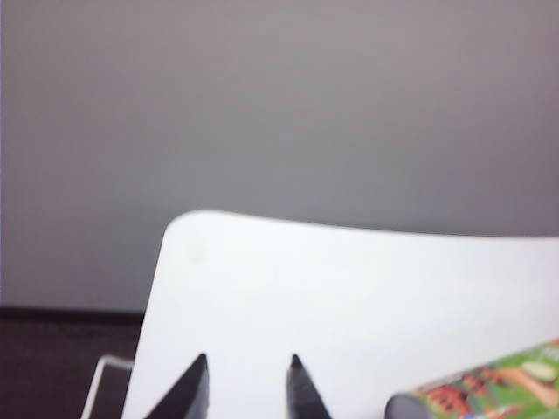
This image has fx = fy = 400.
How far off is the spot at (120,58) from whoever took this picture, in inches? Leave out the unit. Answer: 27.7
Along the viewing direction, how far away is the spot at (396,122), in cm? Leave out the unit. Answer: 80.2
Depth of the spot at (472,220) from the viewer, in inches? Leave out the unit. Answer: 38.8
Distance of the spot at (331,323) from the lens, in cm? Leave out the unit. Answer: 38.5
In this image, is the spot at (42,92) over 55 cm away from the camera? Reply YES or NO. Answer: YES
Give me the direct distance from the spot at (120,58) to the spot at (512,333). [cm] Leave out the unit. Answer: 71.8
